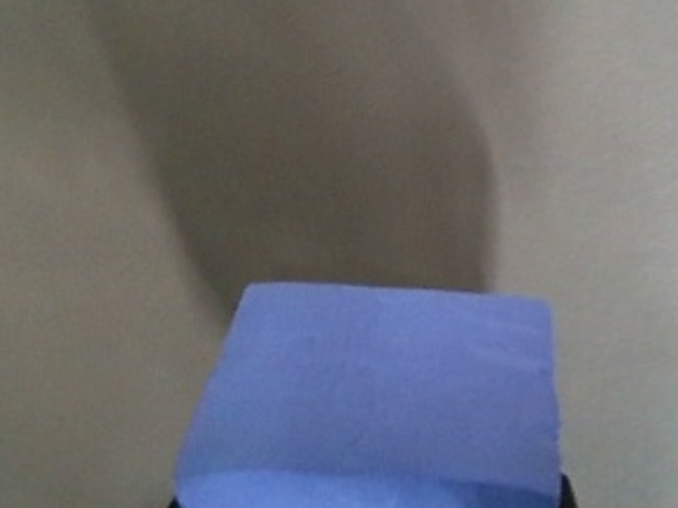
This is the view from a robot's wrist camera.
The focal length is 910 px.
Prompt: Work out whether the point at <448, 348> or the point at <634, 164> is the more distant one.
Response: the point at <634, 164>

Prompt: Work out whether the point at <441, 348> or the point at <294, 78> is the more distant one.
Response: the point at <294, 78>

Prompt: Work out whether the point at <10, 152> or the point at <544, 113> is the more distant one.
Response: the point at <10, 152>

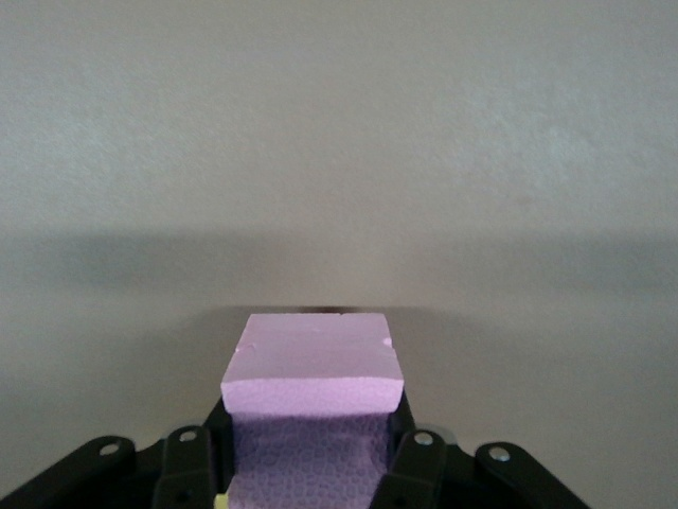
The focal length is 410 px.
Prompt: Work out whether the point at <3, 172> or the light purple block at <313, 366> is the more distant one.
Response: the point at <3, 172>

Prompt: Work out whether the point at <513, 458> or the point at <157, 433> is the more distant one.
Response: the point at <157, 433>

